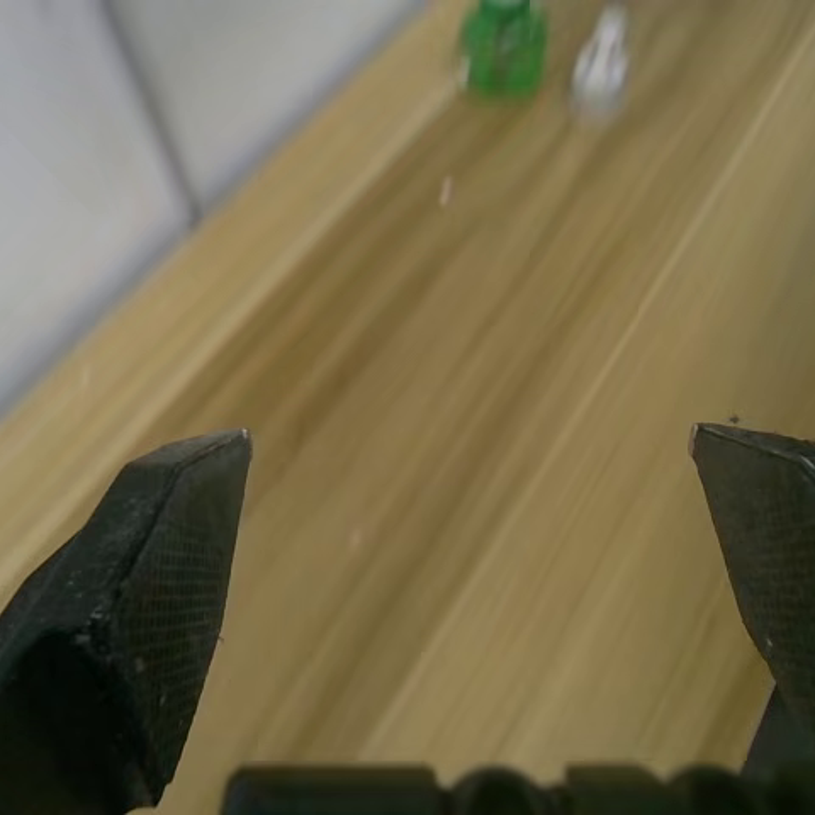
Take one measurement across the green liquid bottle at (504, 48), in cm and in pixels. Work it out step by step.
True size ≈ 4.0 cm
Endpoints: (464, 48), (545, 48)
Size in pixels = 545 - 464 = 81 px
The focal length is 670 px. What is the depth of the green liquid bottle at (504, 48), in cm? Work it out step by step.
Distance = focal length × true size / size in pixels = 670 × 4.0 / 81 = 33.1 cm
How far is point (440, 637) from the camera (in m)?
0.230
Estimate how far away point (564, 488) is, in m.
0.252
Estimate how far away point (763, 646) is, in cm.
8.6
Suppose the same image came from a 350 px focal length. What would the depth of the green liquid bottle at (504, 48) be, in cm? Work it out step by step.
Distance = focal length × true size / size in pixels = 350 × 4.0 / 81 = 17.3 cm
